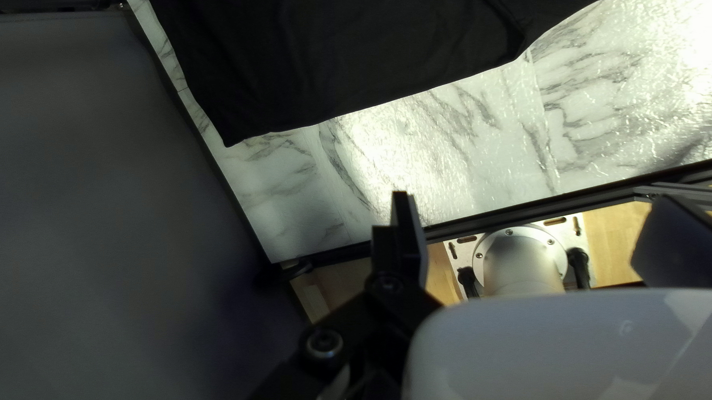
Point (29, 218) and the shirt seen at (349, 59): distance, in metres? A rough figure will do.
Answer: 0.39m
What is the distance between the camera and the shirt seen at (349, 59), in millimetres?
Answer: 507mm
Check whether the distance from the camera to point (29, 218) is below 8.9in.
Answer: no
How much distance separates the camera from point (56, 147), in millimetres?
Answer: 446mm
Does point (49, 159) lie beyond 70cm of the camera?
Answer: no
